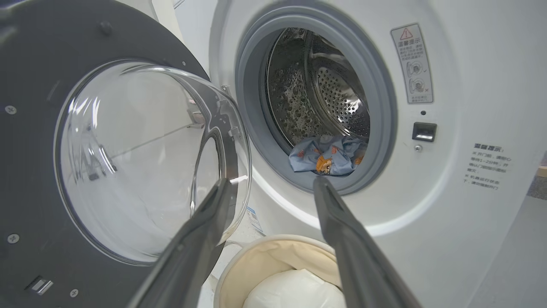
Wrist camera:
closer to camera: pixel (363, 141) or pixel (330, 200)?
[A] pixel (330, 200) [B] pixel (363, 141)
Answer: A
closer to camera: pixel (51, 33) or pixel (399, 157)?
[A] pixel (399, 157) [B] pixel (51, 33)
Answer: B
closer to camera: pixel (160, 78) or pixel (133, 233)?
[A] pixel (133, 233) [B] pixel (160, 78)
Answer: A
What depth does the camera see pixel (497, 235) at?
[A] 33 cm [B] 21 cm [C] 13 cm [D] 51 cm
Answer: B
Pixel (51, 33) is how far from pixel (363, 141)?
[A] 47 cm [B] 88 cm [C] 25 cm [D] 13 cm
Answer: A
